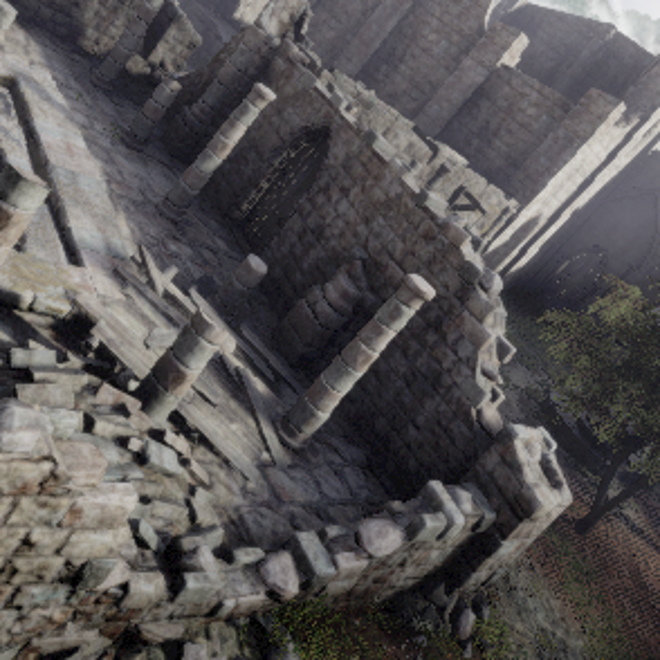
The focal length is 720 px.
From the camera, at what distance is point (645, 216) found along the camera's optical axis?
34.8 metres

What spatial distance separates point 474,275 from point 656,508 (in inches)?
638

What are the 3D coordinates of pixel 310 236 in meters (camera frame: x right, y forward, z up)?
(-0.47, 17.83, 2.43)

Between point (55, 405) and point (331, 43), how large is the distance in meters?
26.9

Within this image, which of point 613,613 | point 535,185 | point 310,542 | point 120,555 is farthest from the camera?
point 535,185

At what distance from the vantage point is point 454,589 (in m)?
13.7

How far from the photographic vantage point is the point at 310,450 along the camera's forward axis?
14269 mm

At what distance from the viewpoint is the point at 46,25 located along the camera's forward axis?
73.0 feet

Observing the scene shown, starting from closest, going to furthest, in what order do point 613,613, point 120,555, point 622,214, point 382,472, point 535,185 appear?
point 120,555 < point 382,472 < point 613,613 < point 535,185 < point 622,214

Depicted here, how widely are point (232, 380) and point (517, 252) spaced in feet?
71.6

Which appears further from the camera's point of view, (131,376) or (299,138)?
(299,138)

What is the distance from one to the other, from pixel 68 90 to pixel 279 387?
36.6ft

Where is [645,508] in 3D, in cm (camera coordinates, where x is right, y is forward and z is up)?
(1085, 2562, -590)

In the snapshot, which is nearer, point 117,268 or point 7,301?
point 7,301

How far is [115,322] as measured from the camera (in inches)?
481

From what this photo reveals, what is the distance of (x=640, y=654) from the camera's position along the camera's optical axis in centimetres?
1792

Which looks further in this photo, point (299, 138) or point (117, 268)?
point (299, 138)

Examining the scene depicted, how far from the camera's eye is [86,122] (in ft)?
61.6

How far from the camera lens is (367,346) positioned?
12815mm

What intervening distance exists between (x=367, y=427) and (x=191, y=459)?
5.51 metres

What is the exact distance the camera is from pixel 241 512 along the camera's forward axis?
11581mm

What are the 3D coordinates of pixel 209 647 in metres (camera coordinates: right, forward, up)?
(-1.52, 9.85, -3.93)

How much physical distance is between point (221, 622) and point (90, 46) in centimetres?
2001
